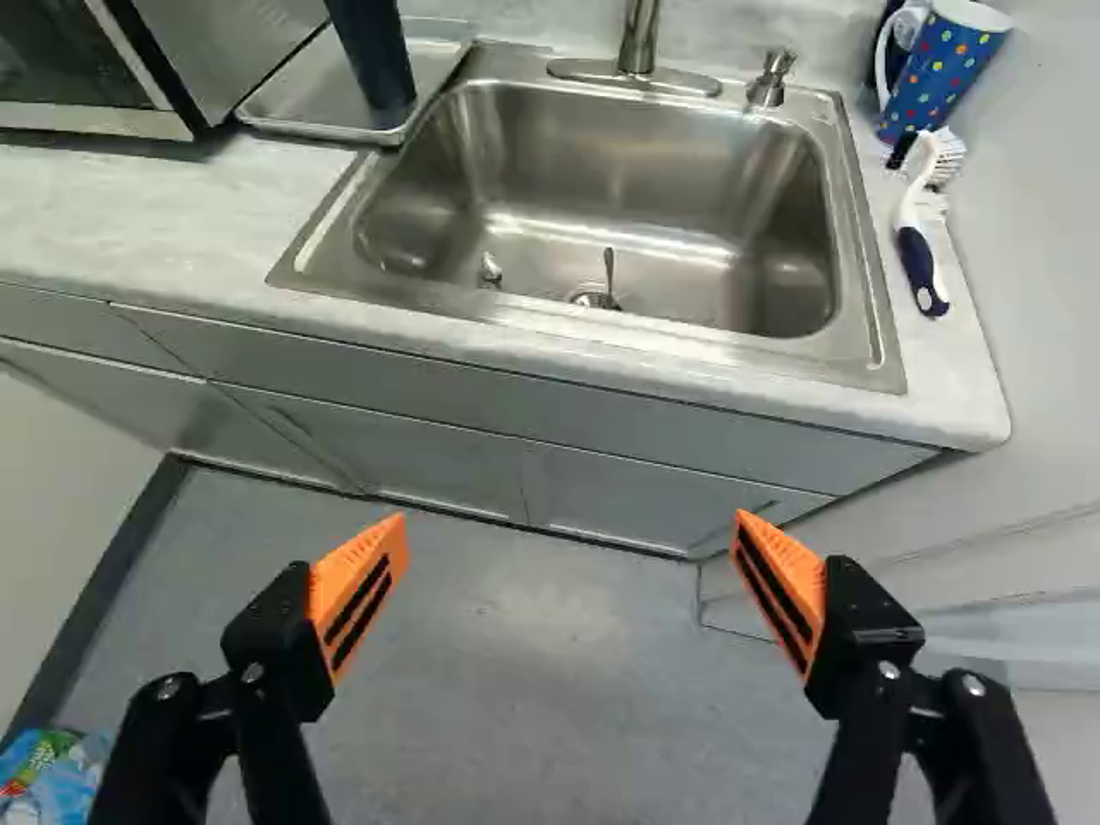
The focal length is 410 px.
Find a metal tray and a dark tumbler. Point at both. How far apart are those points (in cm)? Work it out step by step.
Metal tray: pixel (311, 98), depth ≈ 54.7 cm
Dark tumbler: pixel (368, 24), depth ≈ 46.6 cm
Gap across the image ≈ 11.7 cm
Depth gap = 54.7 - 46.6 = 8.1 cm
Total distance = √(gap across the image² + depth gap²) = √(11.7² + 8.1²) = 14.2 cm
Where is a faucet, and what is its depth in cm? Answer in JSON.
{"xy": [636, 69], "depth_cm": 57.4}
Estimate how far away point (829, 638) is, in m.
0.113
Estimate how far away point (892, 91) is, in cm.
51.5
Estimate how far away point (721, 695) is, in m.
1.008
